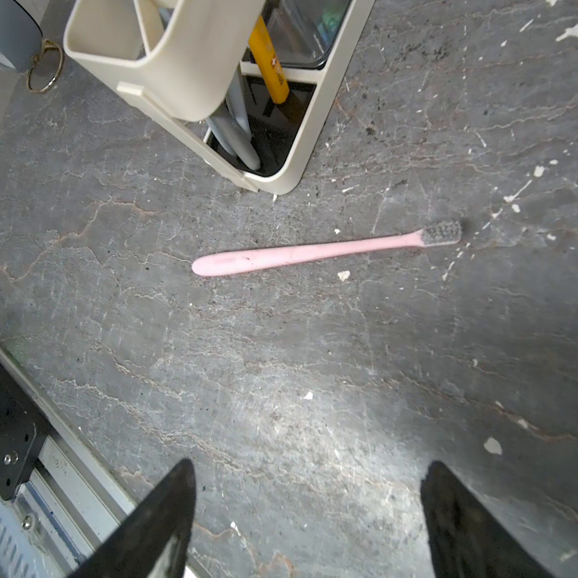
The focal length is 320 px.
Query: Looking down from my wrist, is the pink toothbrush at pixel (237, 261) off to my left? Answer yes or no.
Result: yes
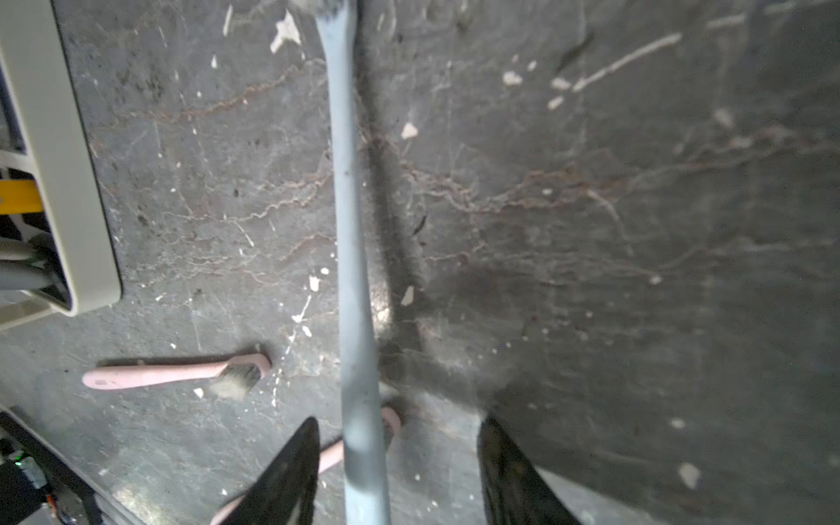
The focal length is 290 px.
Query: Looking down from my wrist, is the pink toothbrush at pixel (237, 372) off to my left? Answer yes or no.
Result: yes
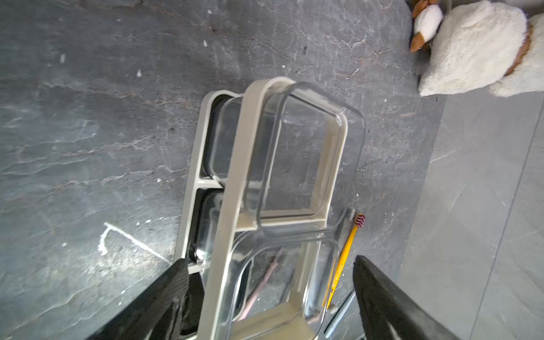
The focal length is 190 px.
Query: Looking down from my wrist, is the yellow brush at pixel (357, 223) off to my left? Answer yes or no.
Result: no
